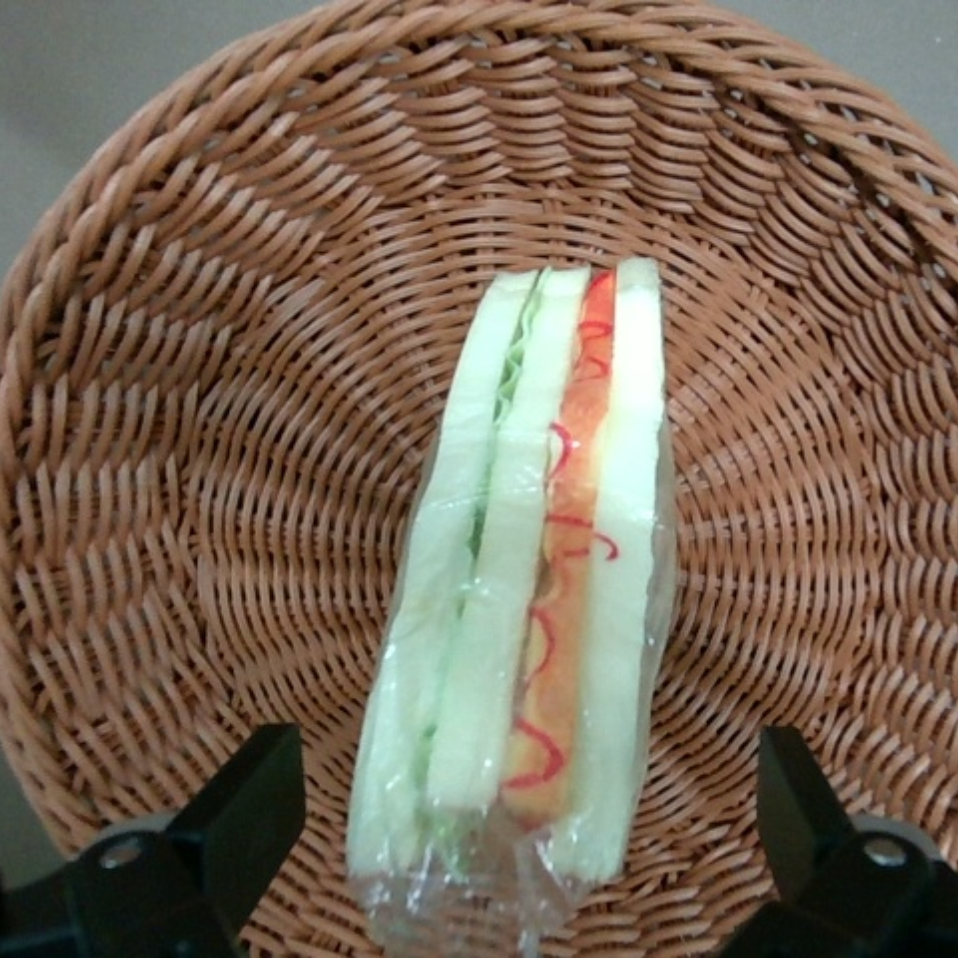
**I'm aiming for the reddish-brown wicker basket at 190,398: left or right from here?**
left

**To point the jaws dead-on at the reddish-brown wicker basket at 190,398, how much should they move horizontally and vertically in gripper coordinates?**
left by 4.3 in, up by 2.7 in

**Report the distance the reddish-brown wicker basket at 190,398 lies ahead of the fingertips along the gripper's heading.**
3.2 in

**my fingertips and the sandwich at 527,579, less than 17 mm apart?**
no

